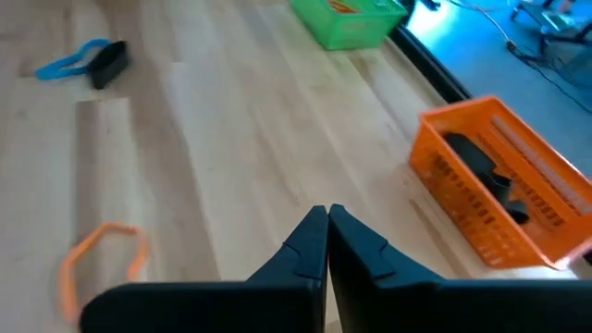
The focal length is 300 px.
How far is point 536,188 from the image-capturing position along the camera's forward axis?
0.948 feet

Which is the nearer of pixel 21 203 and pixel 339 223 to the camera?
pixel 339 223

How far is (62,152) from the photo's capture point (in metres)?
0.240

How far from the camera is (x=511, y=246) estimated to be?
22.5 centimetres

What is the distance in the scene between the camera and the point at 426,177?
0.946 ft

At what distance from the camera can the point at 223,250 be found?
0.221 m

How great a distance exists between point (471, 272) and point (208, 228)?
0.218 meters

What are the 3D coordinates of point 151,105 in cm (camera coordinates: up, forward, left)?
(5.8, 28.6, 14.4)

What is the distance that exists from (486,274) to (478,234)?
0.113ft

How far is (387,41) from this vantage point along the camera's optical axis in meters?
0.447

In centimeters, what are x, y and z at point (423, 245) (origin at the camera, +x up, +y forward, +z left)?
(-6.8, 25.6, -10.4)

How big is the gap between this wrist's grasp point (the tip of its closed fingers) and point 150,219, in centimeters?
16.9

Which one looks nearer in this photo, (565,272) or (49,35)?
(565,272)

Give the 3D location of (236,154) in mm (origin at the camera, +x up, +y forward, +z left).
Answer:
(11, 273, 60)

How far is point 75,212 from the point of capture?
214mm

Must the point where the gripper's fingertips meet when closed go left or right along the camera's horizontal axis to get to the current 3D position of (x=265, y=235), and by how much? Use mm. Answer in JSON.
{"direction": "left", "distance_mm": 39}

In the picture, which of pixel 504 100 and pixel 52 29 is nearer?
pixel 52 29

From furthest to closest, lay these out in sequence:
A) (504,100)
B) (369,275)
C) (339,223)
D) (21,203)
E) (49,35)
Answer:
(504,100)
(49,35)
(21,203)
(339,223)
(369,275)

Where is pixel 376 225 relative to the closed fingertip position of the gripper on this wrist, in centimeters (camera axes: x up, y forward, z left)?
(-3.3, 15.0, -5.4)

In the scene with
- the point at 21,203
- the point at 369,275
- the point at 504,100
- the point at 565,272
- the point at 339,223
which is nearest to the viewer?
the point at 369,275

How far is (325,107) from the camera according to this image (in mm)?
334

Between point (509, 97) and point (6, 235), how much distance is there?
2.499m

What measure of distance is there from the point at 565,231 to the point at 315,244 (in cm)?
31.0

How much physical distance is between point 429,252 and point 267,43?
0.304 meters

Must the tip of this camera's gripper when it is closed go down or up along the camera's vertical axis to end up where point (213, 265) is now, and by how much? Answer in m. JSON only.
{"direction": "down", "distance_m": 0.052}

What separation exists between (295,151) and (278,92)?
83 mm

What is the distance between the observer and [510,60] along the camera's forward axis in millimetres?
2355
